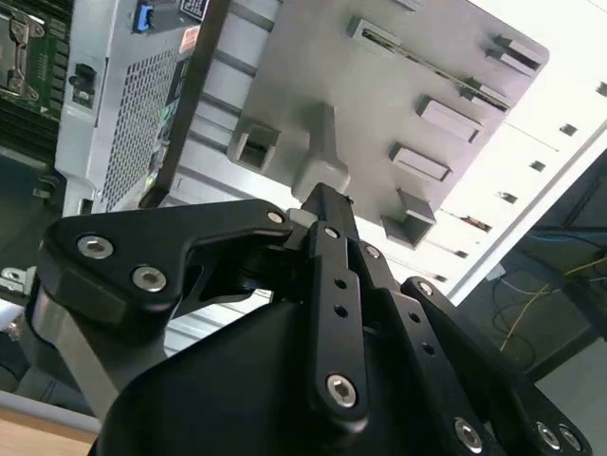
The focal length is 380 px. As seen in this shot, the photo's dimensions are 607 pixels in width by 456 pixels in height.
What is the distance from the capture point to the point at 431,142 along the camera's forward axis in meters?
0.347

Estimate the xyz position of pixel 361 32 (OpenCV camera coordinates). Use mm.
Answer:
(46, -147, 285)

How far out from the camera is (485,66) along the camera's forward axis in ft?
1.023

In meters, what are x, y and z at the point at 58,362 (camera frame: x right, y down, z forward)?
(-0.054, 0.030, 0.082)

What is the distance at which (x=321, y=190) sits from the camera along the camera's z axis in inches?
6.49

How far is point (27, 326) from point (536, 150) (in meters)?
0.407

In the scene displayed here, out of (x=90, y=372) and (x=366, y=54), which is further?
(x=366, y=54)

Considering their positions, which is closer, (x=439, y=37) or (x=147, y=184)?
(x=439, y=37)

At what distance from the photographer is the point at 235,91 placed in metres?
0.338

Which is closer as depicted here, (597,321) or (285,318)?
(285,318)

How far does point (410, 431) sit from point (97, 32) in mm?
189

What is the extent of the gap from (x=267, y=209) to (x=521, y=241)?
1.427 m

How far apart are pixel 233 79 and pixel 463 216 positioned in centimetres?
26.9

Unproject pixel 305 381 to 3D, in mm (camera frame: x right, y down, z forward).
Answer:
(1, 27, 65)

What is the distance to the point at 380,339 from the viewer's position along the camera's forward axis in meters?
0.094

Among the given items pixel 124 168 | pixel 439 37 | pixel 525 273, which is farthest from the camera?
pixel 525 273

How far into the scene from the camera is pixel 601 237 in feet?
4.192

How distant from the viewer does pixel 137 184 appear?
31.3cm

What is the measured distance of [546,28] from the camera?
30.2 centimetres

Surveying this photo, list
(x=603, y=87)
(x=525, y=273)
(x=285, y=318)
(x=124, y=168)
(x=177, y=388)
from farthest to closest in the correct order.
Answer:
(x=525, y=273), (x=603, y=87), (x=124, y=168), (x=285, y=318), (x=177, y=388)

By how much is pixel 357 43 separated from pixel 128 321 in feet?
0.985

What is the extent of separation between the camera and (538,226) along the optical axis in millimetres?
1250

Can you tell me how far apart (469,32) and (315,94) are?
0.134 meters
